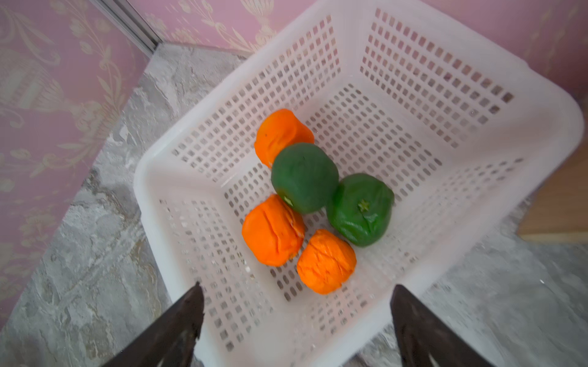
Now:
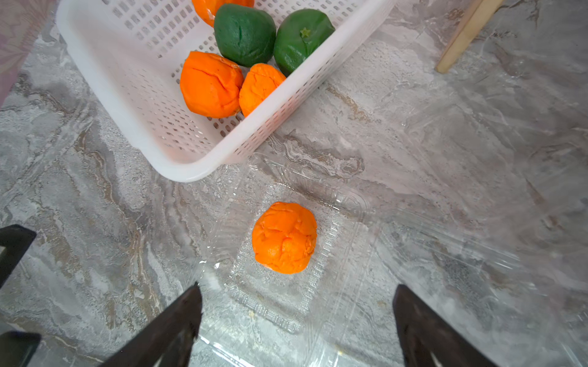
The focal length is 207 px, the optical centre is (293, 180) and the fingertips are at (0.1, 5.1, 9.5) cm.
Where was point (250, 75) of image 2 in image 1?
[312, 251]
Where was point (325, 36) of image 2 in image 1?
[386, 209]
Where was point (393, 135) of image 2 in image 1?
[465, 311]
